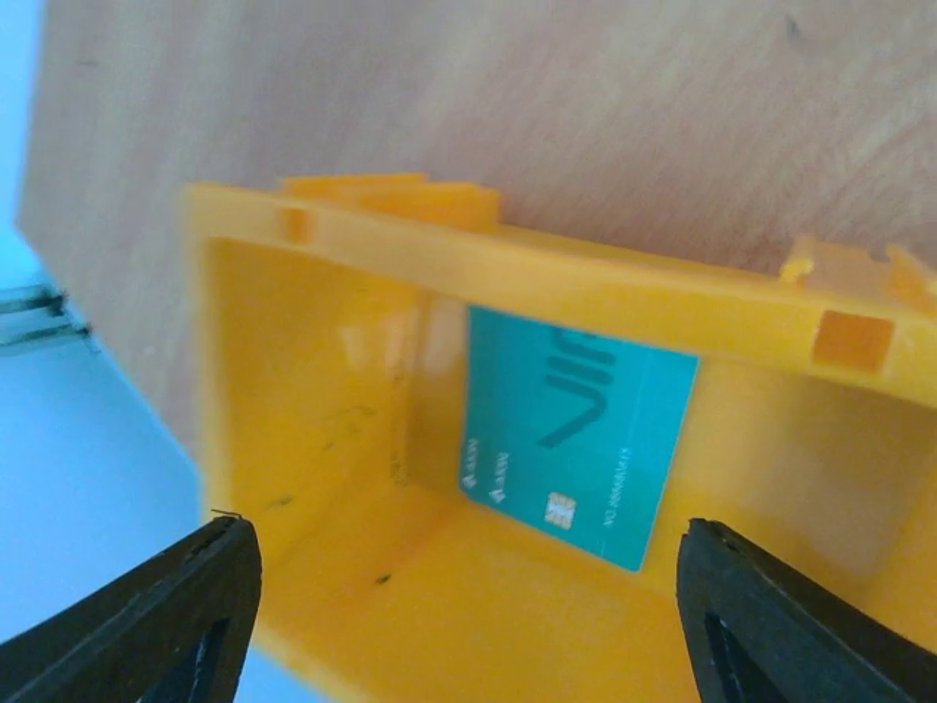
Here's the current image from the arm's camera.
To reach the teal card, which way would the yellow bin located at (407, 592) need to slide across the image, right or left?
Right.

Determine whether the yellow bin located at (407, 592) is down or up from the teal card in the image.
Down.

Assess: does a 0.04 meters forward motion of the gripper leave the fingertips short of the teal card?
Yes.

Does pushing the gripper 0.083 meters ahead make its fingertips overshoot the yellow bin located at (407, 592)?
Yes.

